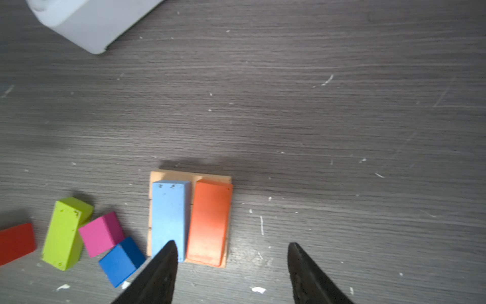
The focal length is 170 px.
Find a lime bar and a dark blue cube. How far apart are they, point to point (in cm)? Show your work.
Lime bar: pixel (71, 214), depth ≈ 17.3 cm
Dark blue cube: pixel (123, 260), depth ≈ 16.5 cm
Difference across the image ≈ 7.0 cm
Depth difference = 17.3 − 16.5 = 0.8 cm
Distance = √(difference across the image² + depth difference²) = √(7.0² + 0.8²) = 7.0 cm
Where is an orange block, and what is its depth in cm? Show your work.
Position in the image: (211, 203)
Edges: (203, 264), (214, 181)
Size in pixels = √((214 − 203)² + (264 − 181)²) = 84 px
Actual size ≈ 6.5 cm
Distance = focal length × actual size / size in pixels = 170 × 6.5 / 84 = 13.2 cm
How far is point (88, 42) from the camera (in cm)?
15.8
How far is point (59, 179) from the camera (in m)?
0.19
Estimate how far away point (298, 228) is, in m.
0.15
